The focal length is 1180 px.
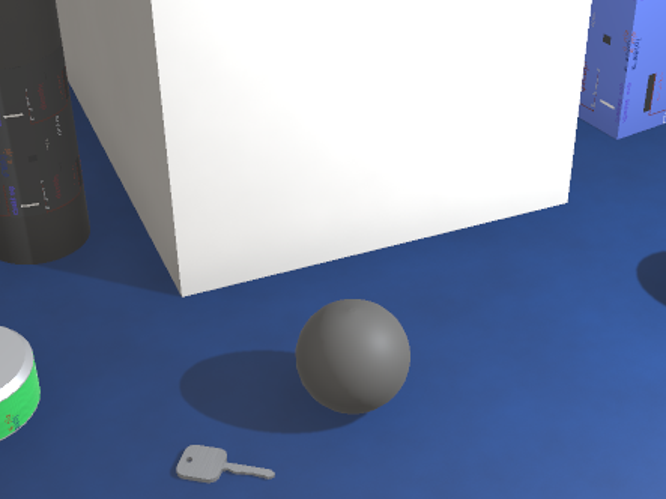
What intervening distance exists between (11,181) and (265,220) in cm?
17.3

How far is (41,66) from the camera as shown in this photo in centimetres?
75.6

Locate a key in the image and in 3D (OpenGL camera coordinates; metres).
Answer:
(212,465), at (-0.067, -0.120, -0.655)

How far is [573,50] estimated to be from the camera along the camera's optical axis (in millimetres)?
813

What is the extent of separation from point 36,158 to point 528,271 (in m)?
0.341

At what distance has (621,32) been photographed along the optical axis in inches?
36.29

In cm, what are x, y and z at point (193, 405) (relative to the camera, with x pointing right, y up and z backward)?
(-8.3, -9.3, -70.2)

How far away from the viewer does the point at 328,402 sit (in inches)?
26.31

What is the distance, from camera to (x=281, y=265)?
0.811 meters

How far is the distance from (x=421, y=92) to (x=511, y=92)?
7.0 centimetres

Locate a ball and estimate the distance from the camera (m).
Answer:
[352, 356], 0.653 m

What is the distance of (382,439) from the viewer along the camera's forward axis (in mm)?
676

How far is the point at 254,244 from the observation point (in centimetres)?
79.3

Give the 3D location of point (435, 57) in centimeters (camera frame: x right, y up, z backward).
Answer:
(6.7, 12.5, -77.2)

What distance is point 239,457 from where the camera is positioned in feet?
2.180
